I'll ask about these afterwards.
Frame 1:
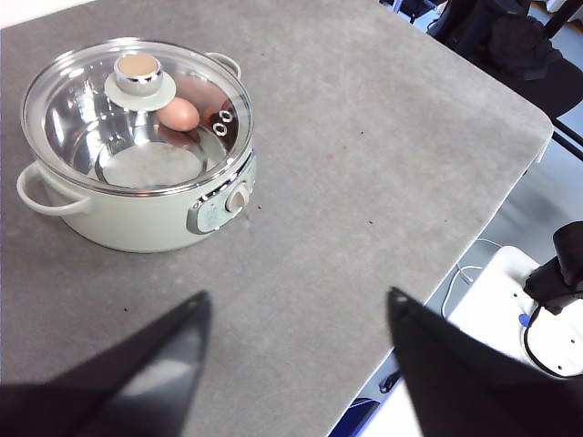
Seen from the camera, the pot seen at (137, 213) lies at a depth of 42 cm.
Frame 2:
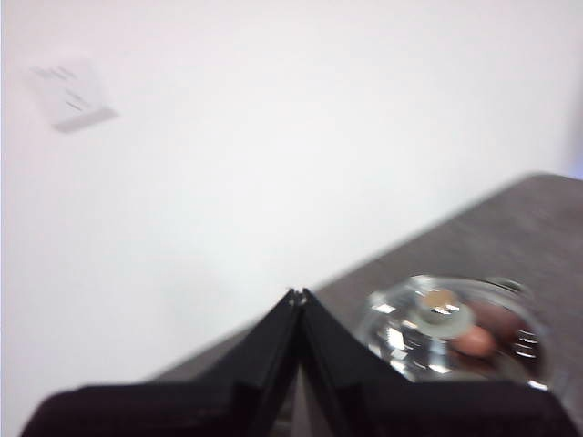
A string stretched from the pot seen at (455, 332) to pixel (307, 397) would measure 41 cm.
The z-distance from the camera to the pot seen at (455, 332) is 48 cm.
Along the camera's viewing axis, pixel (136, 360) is 79 cm out.
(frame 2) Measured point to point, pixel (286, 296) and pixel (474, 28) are 97 cm apart.
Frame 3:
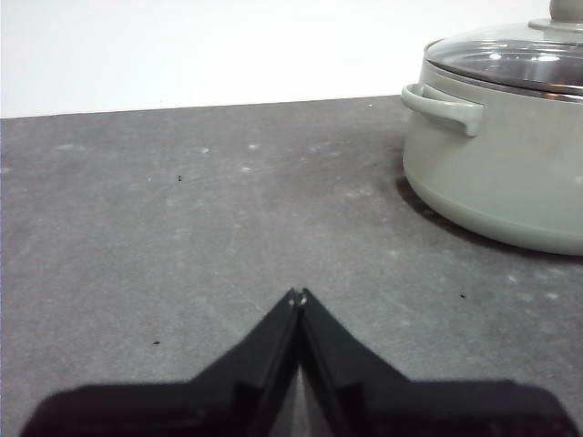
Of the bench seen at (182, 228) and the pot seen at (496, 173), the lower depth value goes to the pot.
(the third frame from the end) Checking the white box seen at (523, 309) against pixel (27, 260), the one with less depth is pixel (27, 260).
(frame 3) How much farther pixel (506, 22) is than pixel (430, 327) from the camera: 46 cm.
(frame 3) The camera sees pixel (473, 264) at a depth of 34 cm.
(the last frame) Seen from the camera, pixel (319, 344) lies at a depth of 9 cm.
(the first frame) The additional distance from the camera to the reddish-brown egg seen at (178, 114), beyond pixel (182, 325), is 42 cm.
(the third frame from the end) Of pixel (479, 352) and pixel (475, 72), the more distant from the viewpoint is pixel (475, 72).
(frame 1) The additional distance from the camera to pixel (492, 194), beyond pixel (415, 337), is 58 cm.
